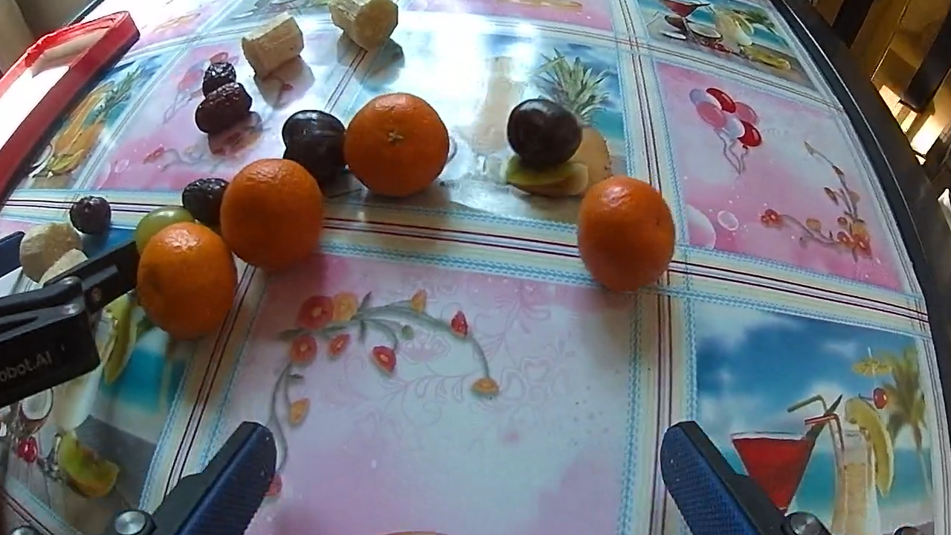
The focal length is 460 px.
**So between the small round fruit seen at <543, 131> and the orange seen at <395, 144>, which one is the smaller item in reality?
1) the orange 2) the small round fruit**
2)

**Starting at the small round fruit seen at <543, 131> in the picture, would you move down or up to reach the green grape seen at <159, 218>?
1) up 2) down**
2)

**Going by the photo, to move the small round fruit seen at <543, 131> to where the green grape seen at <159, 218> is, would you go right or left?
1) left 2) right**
1)

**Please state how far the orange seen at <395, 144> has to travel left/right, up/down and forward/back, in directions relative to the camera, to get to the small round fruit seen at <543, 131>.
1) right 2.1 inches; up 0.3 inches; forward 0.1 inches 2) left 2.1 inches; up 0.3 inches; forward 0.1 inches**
1)

